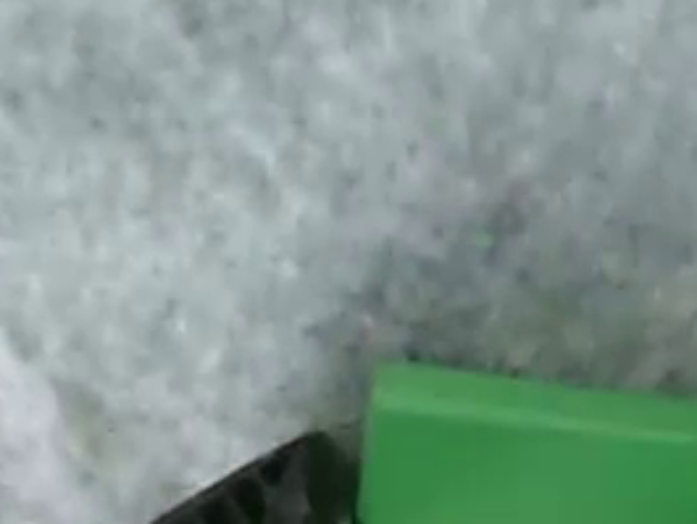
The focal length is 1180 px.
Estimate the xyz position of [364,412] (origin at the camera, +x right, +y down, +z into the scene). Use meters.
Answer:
(0.002, 0.015, 0.117)

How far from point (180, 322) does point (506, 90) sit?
0.038 metres

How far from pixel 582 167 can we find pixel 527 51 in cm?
1.2

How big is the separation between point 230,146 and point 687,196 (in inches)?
1.68

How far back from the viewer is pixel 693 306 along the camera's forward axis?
112 millimetres

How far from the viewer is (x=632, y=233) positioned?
0.110 m

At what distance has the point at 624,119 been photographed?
107 mm

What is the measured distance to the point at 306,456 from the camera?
113mm

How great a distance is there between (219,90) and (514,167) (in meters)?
0.028

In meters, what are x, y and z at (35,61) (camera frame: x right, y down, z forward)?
(-0.028, -0.018, 0.108)

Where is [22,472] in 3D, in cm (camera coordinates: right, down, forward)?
(-3.2, 2.1, 12.0)

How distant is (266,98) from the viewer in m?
0.108

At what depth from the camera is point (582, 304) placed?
112mm

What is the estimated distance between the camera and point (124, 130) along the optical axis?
0.360ft

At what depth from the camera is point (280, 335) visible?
11.5 cm

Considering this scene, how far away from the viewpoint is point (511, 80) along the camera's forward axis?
107mm

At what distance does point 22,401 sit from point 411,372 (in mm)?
38
